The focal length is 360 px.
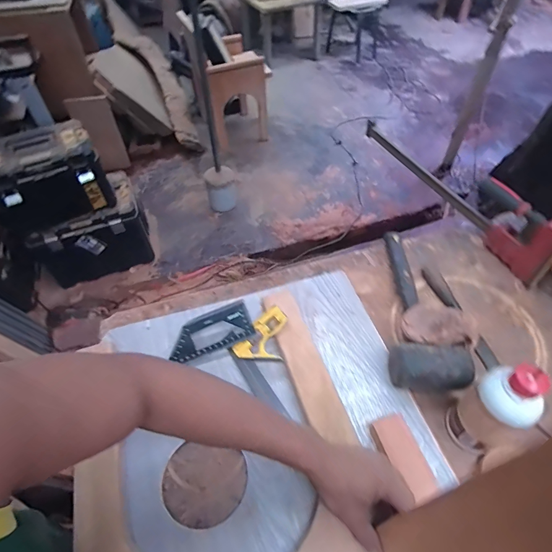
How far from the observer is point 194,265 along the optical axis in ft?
6.579

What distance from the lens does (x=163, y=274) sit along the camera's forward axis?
195.0 centimetres

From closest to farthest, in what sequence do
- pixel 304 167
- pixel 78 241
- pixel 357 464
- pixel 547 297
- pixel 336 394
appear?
1. pixel 357 464
2. pixel 336 394
3. pixel 547 297
4. pixel 78 241
5. pixel 304 167

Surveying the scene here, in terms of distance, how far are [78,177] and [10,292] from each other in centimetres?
68.3

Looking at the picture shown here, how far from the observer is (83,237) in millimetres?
1724

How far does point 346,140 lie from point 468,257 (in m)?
2.109

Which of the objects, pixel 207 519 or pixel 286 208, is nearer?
pixel 207 519

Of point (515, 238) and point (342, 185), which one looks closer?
point (515, 238)

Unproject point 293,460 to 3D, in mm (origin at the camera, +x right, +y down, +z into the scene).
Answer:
(21, 212, 422)

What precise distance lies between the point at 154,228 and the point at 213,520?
1.875m

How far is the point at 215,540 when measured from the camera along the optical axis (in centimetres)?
46.9

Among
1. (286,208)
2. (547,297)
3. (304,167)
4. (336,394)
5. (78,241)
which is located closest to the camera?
(336,394)

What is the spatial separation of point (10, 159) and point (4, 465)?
1.695 meters

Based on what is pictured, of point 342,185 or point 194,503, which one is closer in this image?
point 194,503

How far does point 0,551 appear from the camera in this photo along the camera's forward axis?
0.733 feet

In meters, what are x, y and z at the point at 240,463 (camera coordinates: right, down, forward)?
(-0.050, 0.267, 0.523)

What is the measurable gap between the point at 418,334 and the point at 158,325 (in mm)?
449

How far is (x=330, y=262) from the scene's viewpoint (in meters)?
0.766

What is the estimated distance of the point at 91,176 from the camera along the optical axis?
1.538m

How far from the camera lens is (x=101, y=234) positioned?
1.743 meters

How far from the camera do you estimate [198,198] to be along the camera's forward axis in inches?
89.78

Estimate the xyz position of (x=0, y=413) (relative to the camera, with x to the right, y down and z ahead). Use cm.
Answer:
(-15.0, 7.5, 20.3)

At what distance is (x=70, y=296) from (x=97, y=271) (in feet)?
0.638
